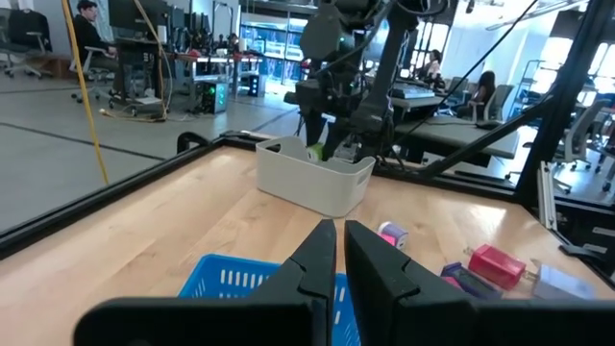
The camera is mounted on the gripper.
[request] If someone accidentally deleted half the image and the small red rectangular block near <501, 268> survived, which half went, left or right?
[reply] left
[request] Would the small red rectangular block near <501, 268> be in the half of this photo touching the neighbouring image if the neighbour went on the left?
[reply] no
